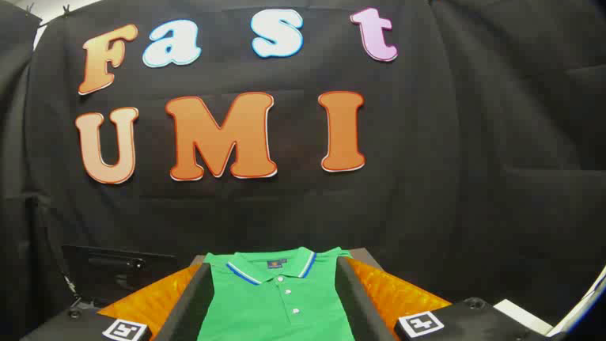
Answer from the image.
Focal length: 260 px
camera-to-folded green polo shirt at (274,313) distance:
0.32 metres.
depth reading for point (385,54):
0.95 metres.
closer to viewer the orange cloth at (155,301) vs point (312,149):
The orange cloth at (155,301).
